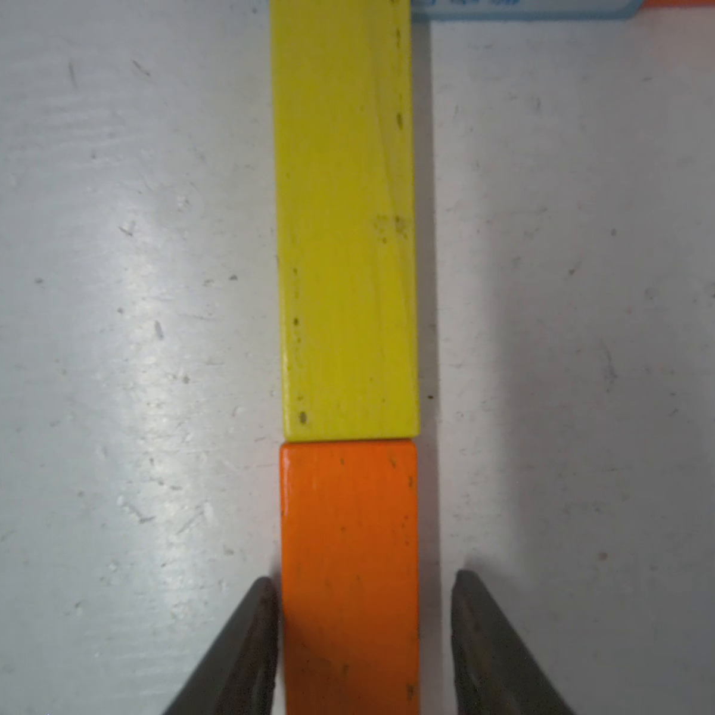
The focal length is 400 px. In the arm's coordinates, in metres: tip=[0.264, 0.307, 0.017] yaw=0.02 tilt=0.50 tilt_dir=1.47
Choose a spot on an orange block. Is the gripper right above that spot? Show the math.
Orange block: pixel (347, 525)
Going straight down, the gripper lands at: (354, 602)
Offset right in the image ≈ -0.003 m
Offset up in the image ≈ 0.020 m
Image right, in the arm's axes = (cos(yaw), sin(yaw)) = (cos(0.02), sin(0.02)) = (1.000, 0.020)
Image up, in the arm's axes = (-sin(yaw), cos(yaw)) = (-0.020, 1.000)
Move = offset right × image right + offset up × image up = -0.003 × (1.000, 0.020) + 0.020 × (-0.020, 1.000) = (-0.003, 0.020) m
Target = tip + move = (0.264, 0.307) + (-0.003, 0.020) = (0.261, 0.327) m
Distance to move = √((-0.003)² + 0.020²) = 0.02022 m
Lined up (within 0.02 m)? 0.02022 ≥ 0.02, so no
